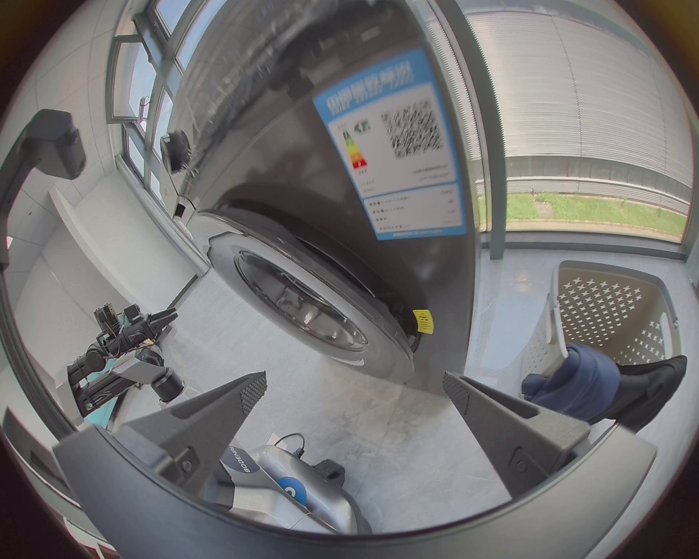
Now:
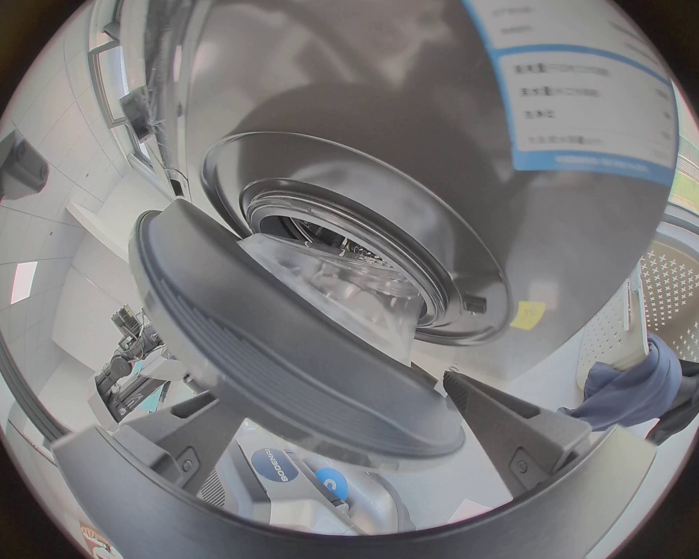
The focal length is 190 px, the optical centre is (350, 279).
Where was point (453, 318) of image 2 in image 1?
[385, 329]
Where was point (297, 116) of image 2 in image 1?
[291, 204]
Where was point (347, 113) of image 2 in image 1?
[313, 210]
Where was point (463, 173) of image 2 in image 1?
[359, 238]
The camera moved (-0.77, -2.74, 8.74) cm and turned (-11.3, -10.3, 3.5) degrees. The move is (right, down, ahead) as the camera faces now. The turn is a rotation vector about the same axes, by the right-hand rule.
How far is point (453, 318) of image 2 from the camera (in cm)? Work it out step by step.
In image 1: (385, 329)
Lens distortion: too large to triangulate
Estimated depth ~ 19.7 cm
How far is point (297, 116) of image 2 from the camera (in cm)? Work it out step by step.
In image 1: (291, 204)
Lens distortion: too large to triangulate
Estimated depth ~ 6.1 cm
